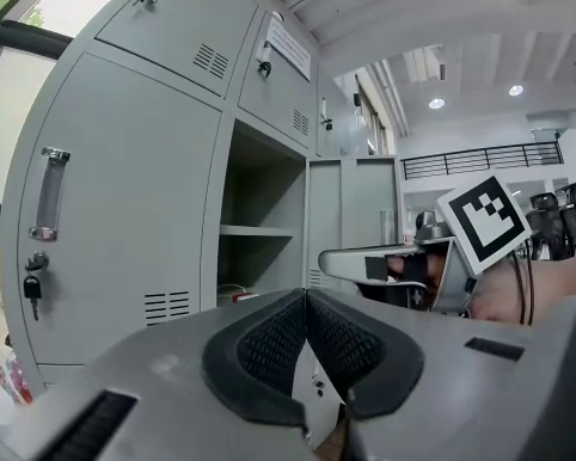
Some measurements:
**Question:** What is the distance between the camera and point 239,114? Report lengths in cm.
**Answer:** 31.1 centimeters from the camera.

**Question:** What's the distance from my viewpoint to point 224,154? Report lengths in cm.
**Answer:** Looks like 29.8 centimeters.

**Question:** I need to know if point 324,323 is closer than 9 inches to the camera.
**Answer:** Yes.

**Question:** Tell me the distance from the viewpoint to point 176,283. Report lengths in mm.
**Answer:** Maybe 251 millimeters.

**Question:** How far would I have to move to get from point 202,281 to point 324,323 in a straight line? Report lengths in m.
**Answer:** roughly 0.248 meters

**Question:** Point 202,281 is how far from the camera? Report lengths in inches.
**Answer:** Maybe 11.1 inches.

